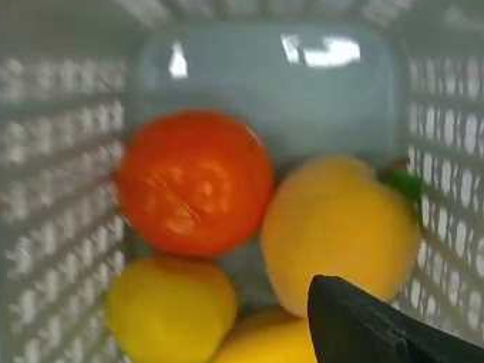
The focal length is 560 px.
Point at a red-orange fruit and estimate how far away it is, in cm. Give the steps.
Position in the image: (195, 184)
Edge pixels: (123, 154), (265, 211)
Size in pixels = √((265 − 123)² + (211 − 154)²) = 153 px
True size ≈ 8.3 cm
Distance = focal length × true size / size in pixels = 560 × 8.3 / 153 = 30.4 cm
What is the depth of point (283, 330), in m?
0.302
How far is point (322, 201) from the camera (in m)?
0.269
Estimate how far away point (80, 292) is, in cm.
28.2
